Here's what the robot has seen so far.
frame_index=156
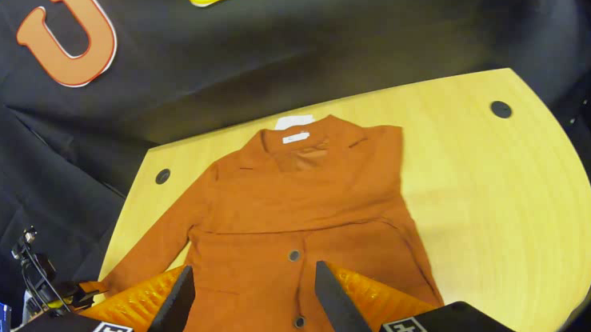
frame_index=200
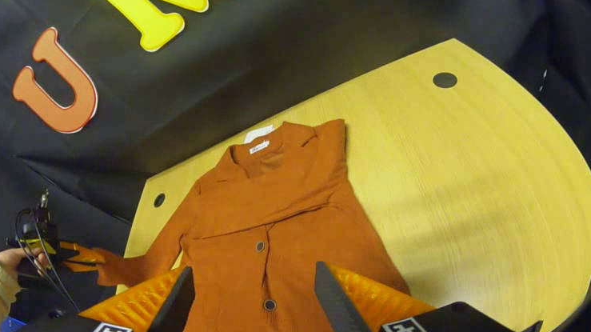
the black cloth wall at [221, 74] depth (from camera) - 52.1 cm
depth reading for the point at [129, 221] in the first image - 59.5 cm
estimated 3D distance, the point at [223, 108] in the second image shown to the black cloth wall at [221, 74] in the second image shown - 12.1 cm
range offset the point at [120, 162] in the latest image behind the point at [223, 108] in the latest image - 10.5 cm
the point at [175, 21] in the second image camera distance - 39.2 cm
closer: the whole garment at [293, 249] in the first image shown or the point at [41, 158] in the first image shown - The whole garment at [293, 249] in the first image shown
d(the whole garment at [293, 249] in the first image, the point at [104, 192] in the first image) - 80.0 cm
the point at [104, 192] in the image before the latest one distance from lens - 76.9 cm
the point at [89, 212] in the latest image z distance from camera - 77.8 cm
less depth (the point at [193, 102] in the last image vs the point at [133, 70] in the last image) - The point at [133, 70] in the last image
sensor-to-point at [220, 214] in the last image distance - 52.9 cm
